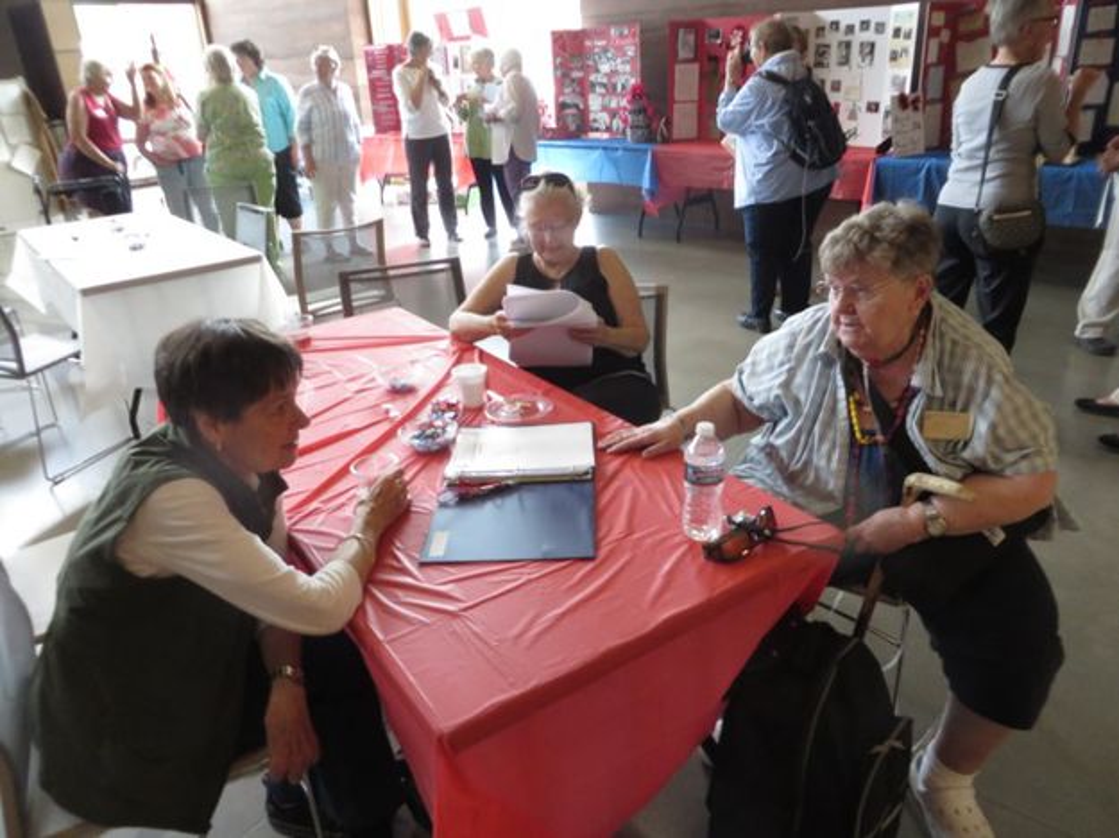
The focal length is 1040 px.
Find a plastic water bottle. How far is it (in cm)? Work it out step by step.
Location: (704, 484)
Endpoints: (702, 539), (706, 423)
Apparent span = sqrt((706 - 702)**2 + (539 - 423)**2) = 116 px
Actual span ~ 19.7 cm
Depth = focal length * actual span / apparent span = 1040 * 19.7 / 116 = 176.6 cm
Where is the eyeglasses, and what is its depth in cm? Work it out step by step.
Location: (851, 290)
Endpoints: (817, 290), (881, 290)
Apparent span = 881 - 817 = 64 px
Actual span ~ 11.1 cm
Depth = focal length * actual span / apparent span = 1040 * 11.1 / 64 = 180.4 cm
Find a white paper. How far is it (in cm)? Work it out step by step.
Location: (521, 452)
Endpoints: (450, 459), (593, 446)
Apparent span = sqrt((593 - 450)**2 + (459 - 446)**2) = 144 px
Actual span ~ 27.5 cm
Depth = focal length * actual span / apparent span = 1040 * 27.5 / 144 = 198.6 cm
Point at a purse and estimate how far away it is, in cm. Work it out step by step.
Location: (1007, 215)
Endpoints: (1007, 70), (1012, 249)
Apparent span = sqrt((1012 - 1007)**2 + (249 - 70)**2) = 179 px
Actual span ~ 56.9 cm
Depth = focal length * actual span / apparent span = 1040 * 56.9 / 179 = 330.6 cm
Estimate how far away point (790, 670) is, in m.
1.686
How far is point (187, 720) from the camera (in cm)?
161.4
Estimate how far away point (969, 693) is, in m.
1.848
